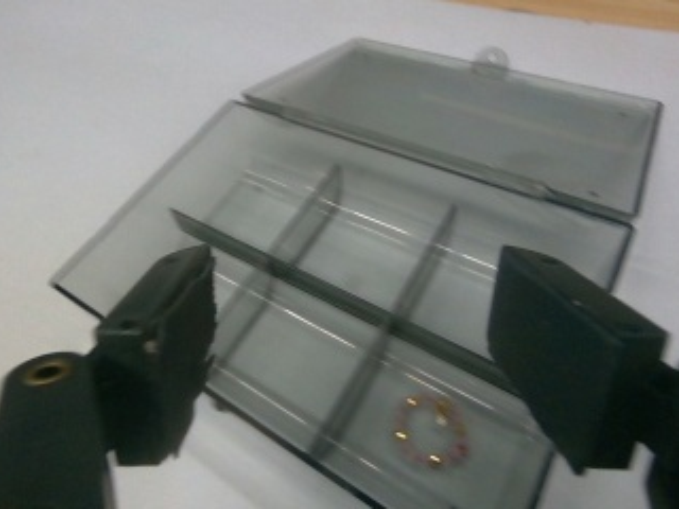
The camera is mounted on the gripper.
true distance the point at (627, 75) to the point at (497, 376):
21.1 cm
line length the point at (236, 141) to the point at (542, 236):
17.5 cm
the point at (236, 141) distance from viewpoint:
27.4 cm
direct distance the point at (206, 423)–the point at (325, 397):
5.0 cm
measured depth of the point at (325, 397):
18.8 cm
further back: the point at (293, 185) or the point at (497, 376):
The point at (293, 185)
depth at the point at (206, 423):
18.6 cm
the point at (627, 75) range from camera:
28.0 cm
